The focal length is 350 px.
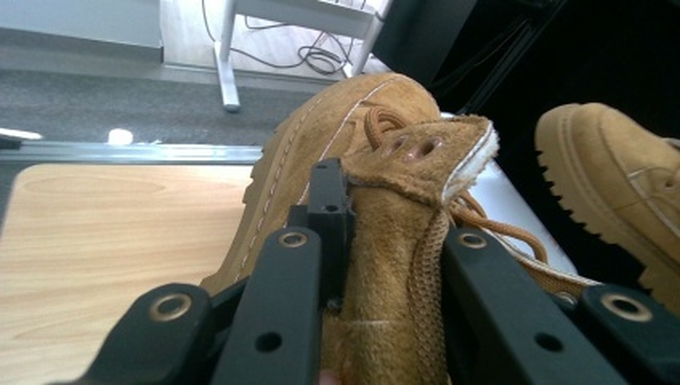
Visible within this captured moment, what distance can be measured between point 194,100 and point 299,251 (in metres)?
1.579

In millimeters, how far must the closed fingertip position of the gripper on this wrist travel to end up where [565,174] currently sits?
309

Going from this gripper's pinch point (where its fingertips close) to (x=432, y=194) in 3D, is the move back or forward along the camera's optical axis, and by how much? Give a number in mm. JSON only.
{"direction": "back", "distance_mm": 28}

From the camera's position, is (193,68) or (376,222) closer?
(376,222)

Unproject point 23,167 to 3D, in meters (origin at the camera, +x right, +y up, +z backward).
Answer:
(-0.936, 0.074, -1.021)

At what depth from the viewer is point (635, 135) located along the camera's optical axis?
310mm

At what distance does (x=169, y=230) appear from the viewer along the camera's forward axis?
41.1 cm

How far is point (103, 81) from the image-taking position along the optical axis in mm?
1352

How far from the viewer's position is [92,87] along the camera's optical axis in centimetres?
131.5

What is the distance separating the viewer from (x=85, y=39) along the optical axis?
54.00 inches

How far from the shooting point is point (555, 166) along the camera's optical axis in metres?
0.338

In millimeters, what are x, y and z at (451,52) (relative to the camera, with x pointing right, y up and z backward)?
(529, 666, -1643)

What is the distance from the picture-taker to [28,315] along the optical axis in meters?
0.312

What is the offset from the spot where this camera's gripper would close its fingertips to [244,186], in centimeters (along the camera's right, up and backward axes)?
(-13.9, 0.3, -38.3)

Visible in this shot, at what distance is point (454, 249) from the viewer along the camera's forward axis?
0.244ft

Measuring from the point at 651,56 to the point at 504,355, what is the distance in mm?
1555

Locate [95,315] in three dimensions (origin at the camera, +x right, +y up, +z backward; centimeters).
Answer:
(-23.4, -11.7, -33.0)

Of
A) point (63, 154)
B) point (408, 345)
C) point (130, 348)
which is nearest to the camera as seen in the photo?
point (130, 348)

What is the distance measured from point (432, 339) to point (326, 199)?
0.040 meters

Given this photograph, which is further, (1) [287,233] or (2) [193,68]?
(2) [193,68]

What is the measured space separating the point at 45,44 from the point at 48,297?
149.0 centimetres

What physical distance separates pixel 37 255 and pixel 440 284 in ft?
1.384

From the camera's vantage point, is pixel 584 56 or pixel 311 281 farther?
pixel 584 56

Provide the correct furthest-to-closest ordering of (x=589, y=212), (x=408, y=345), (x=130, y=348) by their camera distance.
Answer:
1. (x=589, y=212)
2. (x=408, y=345)
3. (x=130, y=348)

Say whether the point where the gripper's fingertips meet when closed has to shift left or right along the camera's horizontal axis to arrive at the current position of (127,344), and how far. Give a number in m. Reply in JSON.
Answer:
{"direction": "left", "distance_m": 0.036}

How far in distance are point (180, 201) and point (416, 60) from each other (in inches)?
66.73

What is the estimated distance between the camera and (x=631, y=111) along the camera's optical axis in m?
1.199
